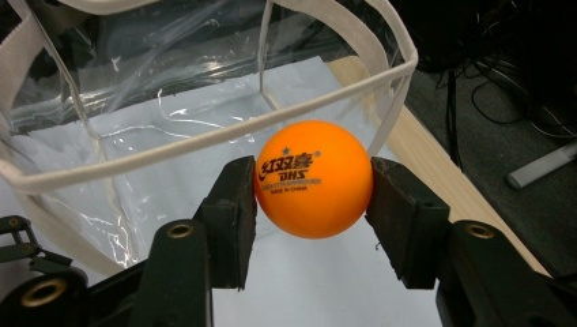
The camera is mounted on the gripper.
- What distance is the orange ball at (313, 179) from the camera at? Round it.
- 0.07 m
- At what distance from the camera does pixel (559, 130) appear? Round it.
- 1.39 m
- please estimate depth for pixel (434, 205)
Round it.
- 0.07 m
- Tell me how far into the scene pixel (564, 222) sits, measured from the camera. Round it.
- 1.16 m
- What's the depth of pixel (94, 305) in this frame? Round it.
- 0.06 m
